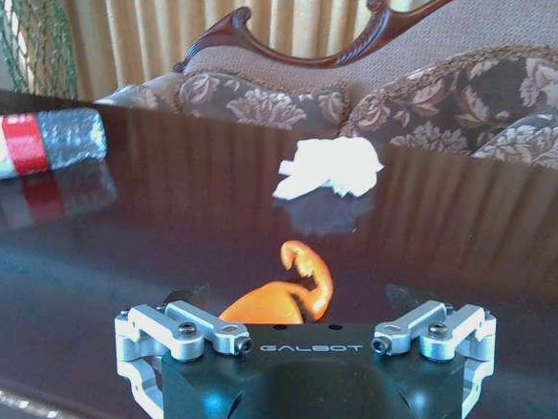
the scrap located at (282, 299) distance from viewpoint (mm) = 246
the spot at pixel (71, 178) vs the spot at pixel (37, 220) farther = spot at pixel (71, 178)
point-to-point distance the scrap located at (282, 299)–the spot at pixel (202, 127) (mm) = 366
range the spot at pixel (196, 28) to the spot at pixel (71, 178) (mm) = 2131
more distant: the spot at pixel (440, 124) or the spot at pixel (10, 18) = spot at pixel (10, 18)
